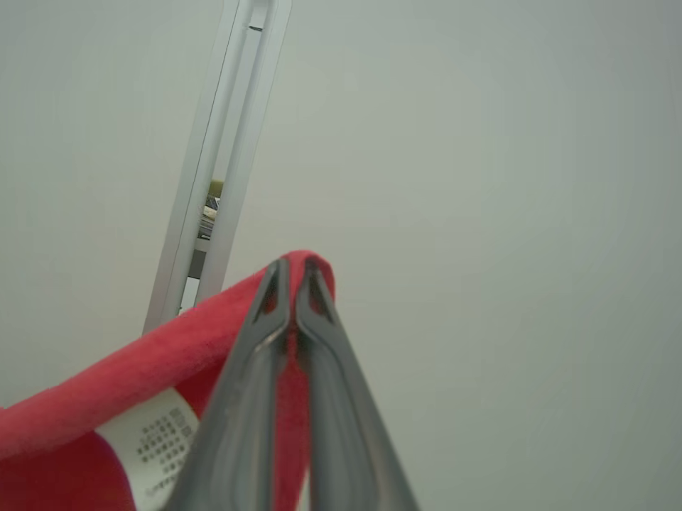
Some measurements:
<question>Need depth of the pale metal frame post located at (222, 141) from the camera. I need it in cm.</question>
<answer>45.3 cm</answer>
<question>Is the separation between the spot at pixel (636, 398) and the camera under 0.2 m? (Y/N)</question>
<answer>N</answer>
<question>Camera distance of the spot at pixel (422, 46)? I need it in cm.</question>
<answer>46.2 cm</answer>
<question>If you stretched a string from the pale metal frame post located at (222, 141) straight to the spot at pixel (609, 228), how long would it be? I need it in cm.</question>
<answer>51.6 cm</answer>
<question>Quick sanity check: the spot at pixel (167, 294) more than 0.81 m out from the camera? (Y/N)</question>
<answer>N</answer>
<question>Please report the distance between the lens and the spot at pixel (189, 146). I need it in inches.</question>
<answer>17.8 in</answer>
